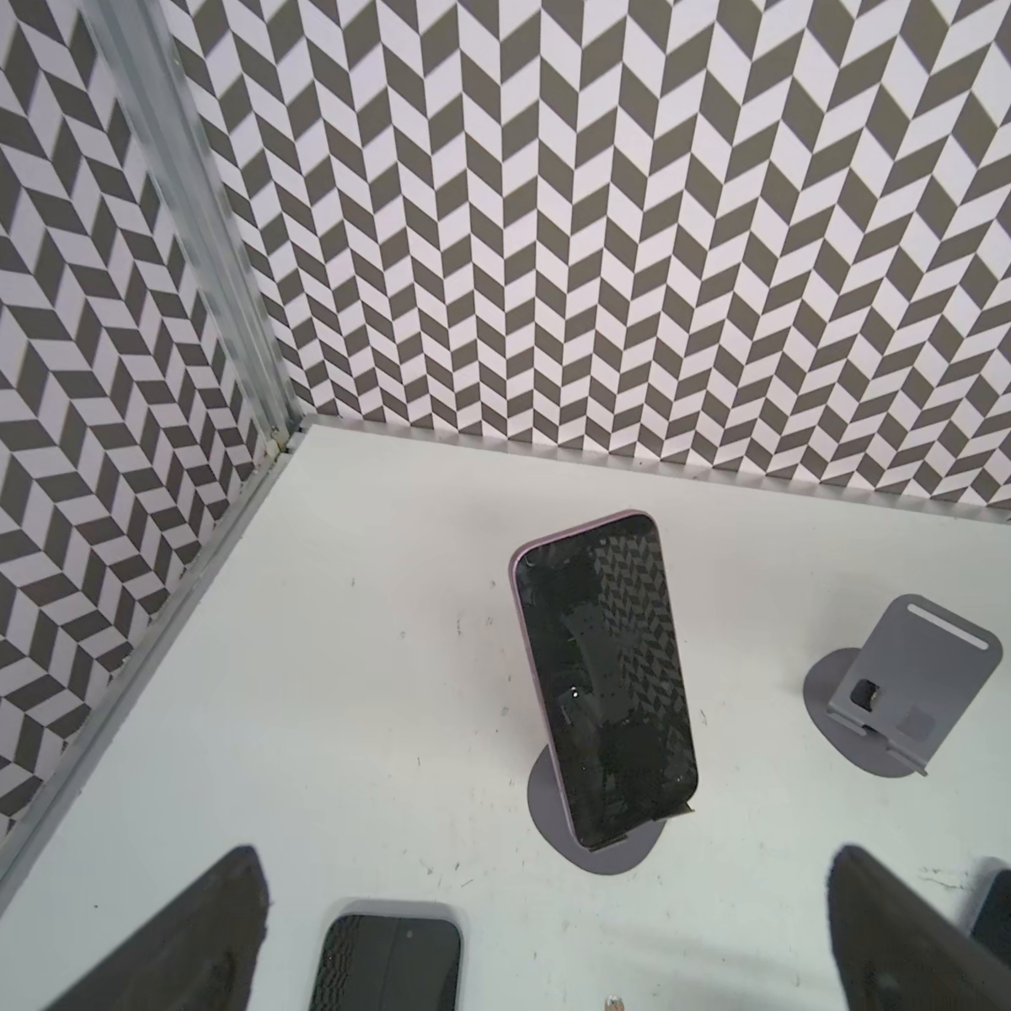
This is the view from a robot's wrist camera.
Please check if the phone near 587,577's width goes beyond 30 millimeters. yes
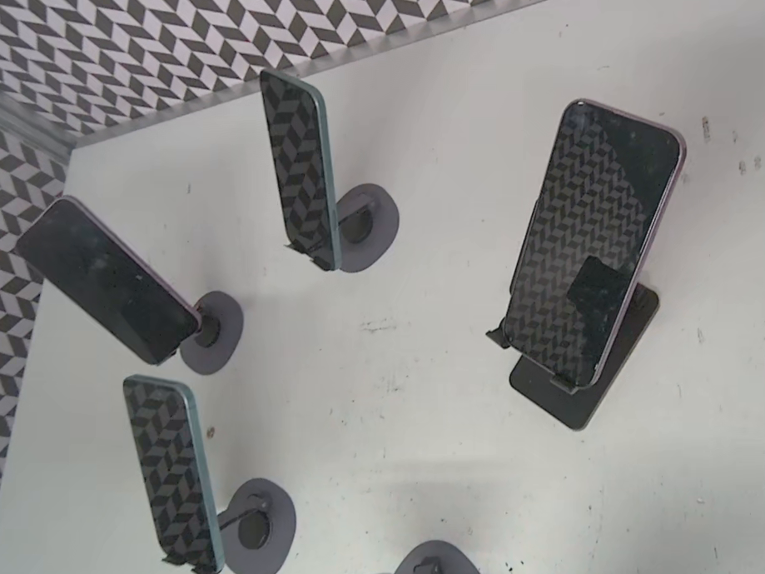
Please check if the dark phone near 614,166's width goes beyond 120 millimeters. no
